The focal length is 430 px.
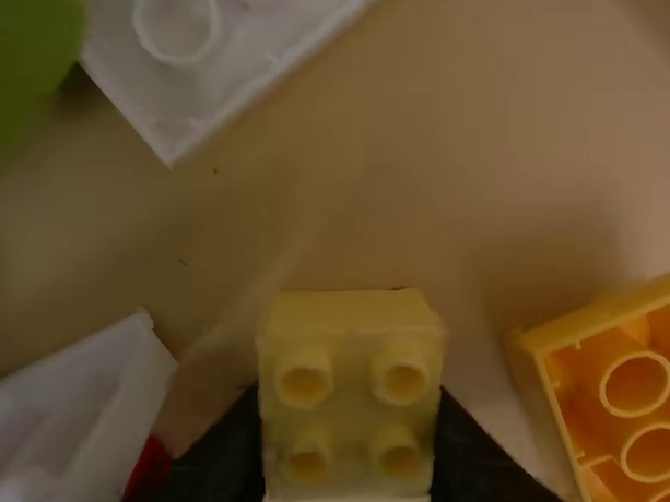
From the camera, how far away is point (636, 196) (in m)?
0.086

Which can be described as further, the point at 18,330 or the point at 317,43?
the point at 18,330

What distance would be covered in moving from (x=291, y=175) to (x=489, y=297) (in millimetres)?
49

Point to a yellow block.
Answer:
[350,387]

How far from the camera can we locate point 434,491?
3.20 inches

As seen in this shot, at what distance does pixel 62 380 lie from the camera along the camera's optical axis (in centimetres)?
8.8

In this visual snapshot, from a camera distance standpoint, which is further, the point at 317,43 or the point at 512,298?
the point at 512,298

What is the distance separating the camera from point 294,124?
8.1 centimetres

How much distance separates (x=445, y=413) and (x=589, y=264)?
4.5cm

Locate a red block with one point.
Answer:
[151, 467]

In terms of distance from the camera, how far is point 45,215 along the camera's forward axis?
8.5cm

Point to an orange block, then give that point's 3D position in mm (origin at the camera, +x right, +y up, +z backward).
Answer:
(636, 392), at (55, -26, -76)

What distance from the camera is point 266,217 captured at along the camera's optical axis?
0.085 metres

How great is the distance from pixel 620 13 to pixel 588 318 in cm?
5.6

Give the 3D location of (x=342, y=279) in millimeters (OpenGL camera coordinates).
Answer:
(2, -6, -90)

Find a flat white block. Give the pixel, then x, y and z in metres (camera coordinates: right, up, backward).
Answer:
(226,54), at (-0.017, 0.031, -0.067)

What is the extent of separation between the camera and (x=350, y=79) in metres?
0.079

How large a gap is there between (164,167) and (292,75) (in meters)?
0.030

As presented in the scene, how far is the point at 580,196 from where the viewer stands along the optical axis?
0.086 metres

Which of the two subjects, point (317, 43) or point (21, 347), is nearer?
point (317, 43)

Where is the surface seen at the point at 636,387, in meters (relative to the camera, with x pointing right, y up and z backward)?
(0.055, -0.025, -0.077)
